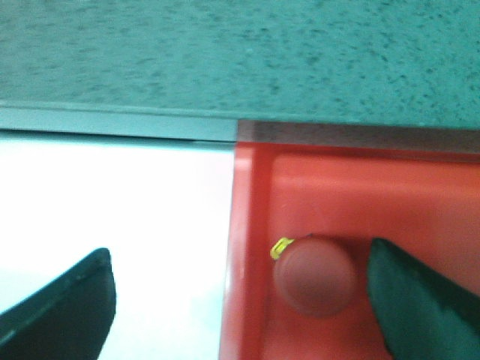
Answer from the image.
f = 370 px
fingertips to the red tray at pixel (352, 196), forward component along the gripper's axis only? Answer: Approximately 13.1 cm
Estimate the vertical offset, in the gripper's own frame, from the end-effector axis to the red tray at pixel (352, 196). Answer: Down 3.3 cm
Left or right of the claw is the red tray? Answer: Right
